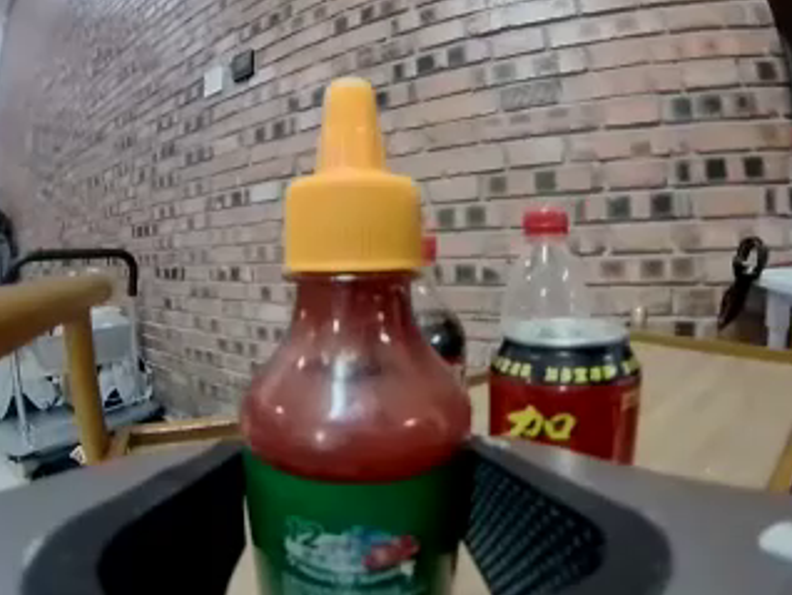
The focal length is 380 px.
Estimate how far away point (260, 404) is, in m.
0.097
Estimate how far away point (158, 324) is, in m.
1.496
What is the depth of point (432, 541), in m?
0.088
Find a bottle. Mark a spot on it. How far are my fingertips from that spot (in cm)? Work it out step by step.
Where the fingertips would meet: pixel (368, 429), depth ≈ 11.0 cm
Bottle: pixel (357, 419), depth ≈ 8.5 cm
Ahead = object depth − fingertip depth = 8.5 − 11.0 = -2.5 cm
Right of the fingertips ≈ -0.5 cm
Down from the fingertips ≈ -1.5 cm
Straight-line distance = √(ahead² + right² + down²) = √((-2.5)² + (-0.5)² + (-1.5)²) = 3.0 cm
